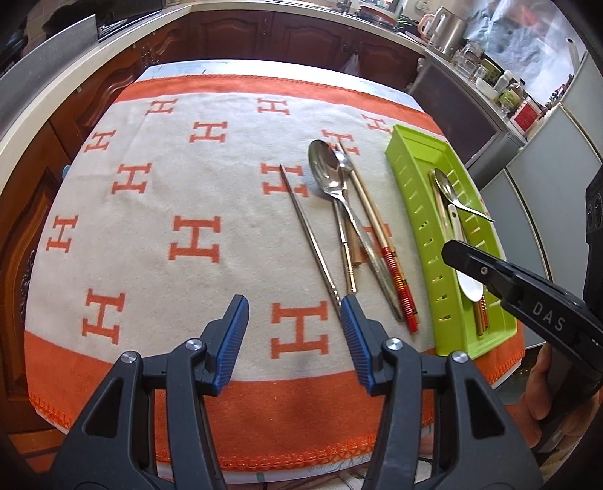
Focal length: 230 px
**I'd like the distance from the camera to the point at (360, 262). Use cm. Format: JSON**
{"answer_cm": 20.6}

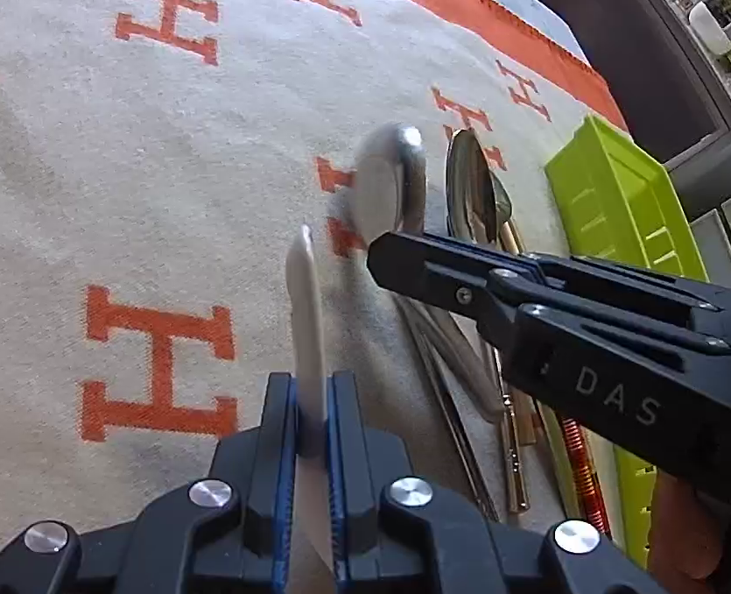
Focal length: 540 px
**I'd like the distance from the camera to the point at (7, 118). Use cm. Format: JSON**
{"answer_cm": 13.8}

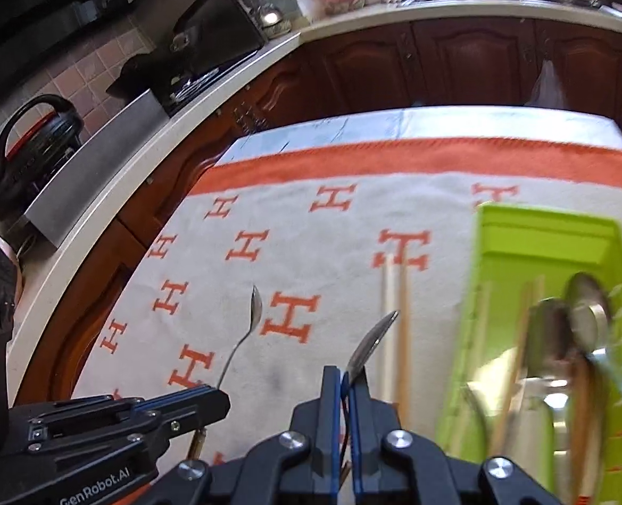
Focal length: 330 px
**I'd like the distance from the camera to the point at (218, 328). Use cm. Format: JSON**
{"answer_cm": 29.6}

